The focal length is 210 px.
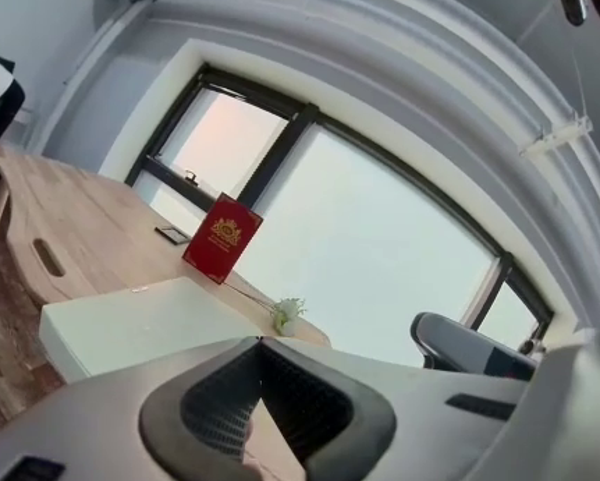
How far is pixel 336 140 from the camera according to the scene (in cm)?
129.1

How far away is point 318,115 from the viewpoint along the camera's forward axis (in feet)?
4.03

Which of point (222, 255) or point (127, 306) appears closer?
point (127, 306)

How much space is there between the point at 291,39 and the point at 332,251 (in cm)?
128.7

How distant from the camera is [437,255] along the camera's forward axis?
128.0 cm

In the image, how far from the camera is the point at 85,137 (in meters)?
0.90

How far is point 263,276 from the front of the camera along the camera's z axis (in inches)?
50.01

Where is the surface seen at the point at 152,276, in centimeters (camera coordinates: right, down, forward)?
(-35.3, 9.2, 42.7)

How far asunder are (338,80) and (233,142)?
75.7 cm

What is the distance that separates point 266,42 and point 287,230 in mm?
1159

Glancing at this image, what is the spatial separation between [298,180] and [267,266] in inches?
22.40

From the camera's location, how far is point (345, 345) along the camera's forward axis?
126.2 cm

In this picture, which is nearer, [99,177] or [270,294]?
[99,177]

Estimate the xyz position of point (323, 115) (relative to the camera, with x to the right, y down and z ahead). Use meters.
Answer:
(0.173, -0.793, 1.232)

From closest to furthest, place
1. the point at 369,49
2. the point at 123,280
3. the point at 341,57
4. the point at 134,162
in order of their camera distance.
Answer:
the point at 123,280 < the point at 369,49 < the point at 341,57 < the point at 134,162

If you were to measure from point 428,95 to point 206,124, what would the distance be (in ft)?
4.56

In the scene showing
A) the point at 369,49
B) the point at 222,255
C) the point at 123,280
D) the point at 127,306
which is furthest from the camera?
the point at 369,49

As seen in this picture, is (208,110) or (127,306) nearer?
(127,306)

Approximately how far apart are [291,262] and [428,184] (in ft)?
3.24

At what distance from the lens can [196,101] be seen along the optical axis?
1.26 metres

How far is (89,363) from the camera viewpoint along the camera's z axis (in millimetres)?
125

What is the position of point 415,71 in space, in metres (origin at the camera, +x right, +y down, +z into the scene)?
(0.611, -0.818, 0.840)

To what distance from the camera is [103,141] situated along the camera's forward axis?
0.91m
